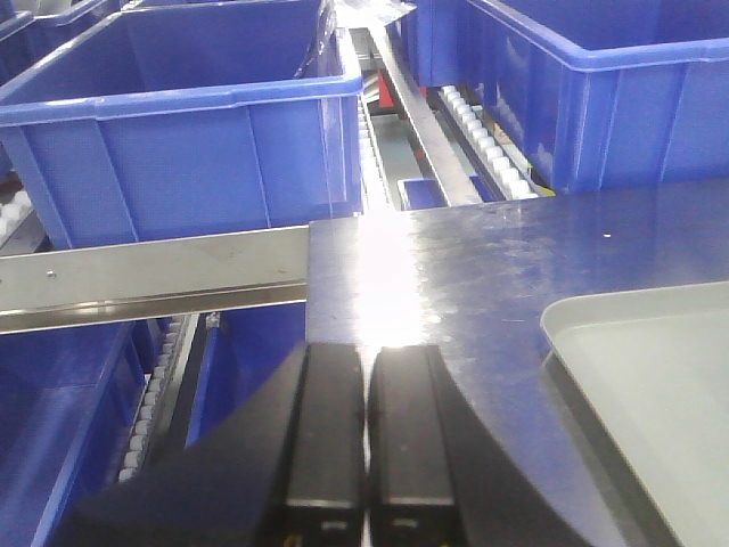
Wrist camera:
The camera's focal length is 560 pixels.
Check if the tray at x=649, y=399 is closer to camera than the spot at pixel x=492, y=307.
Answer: yes
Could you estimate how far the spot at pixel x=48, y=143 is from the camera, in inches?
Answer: 20.5
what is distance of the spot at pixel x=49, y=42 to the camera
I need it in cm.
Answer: 154.2
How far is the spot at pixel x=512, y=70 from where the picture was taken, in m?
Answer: 0.688
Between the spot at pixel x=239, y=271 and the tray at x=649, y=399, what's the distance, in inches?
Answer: 16.7
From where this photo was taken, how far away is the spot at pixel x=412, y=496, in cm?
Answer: 7.6
